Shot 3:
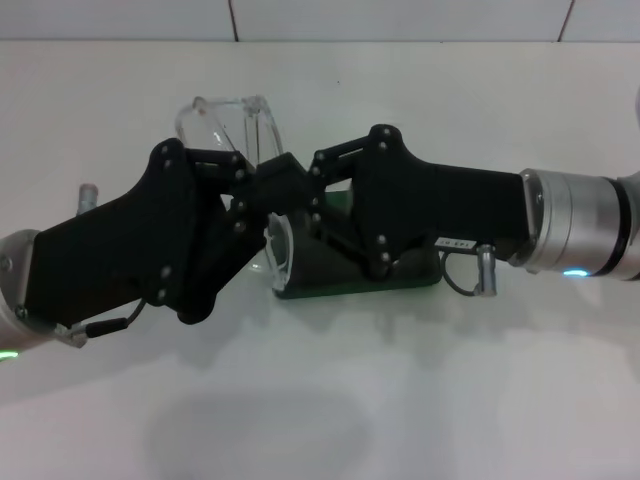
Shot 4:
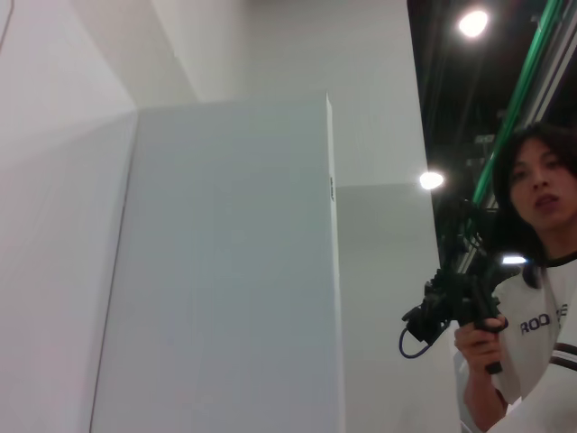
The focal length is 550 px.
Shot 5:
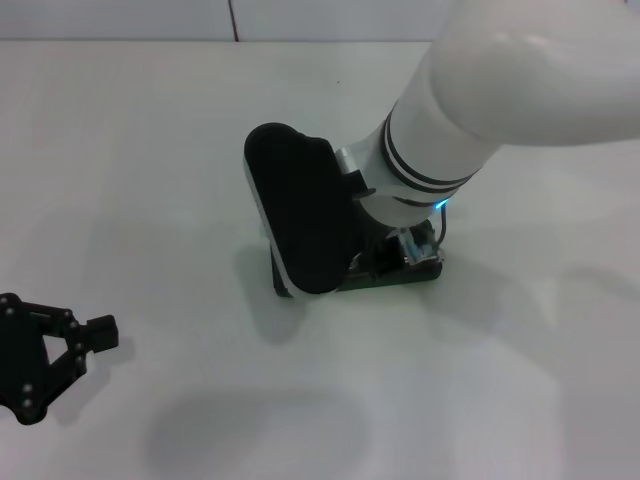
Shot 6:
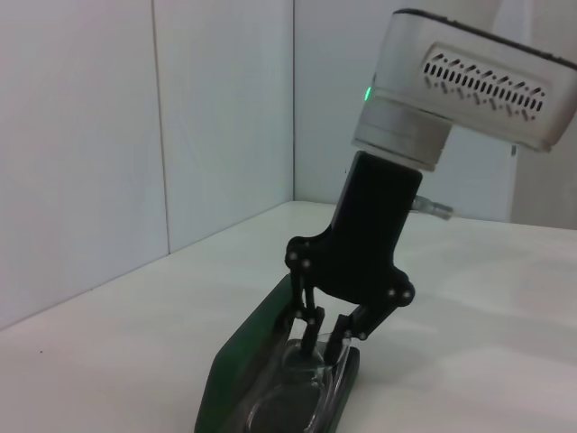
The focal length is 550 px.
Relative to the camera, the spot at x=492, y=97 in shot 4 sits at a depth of 422.5 cm.
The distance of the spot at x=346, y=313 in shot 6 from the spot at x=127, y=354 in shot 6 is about 22.0 cm.
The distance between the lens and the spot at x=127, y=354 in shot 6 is 49.3 cm.
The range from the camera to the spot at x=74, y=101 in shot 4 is 83.2 cm.
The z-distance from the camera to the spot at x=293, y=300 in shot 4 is 85.9 cm.
